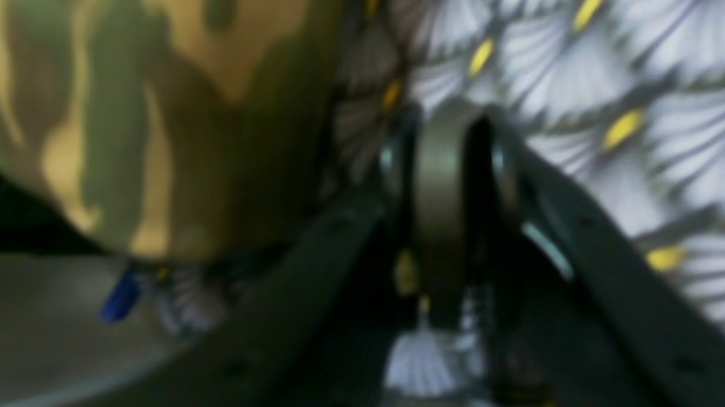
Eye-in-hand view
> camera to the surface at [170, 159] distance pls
about 143 mm
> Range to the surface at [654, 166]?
about 97 mm
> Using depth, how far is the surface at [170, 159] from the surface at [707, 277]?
about 124 mm
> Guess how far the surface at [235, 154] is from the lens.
about 147 mm
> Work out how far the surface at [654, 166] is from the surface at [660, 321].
about 49 mm
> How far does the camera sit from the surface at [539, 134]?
about 113 mm
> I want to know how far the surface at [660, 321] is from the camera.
about 58 mm
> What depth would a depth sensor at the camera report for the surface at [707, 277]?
about 91 mm
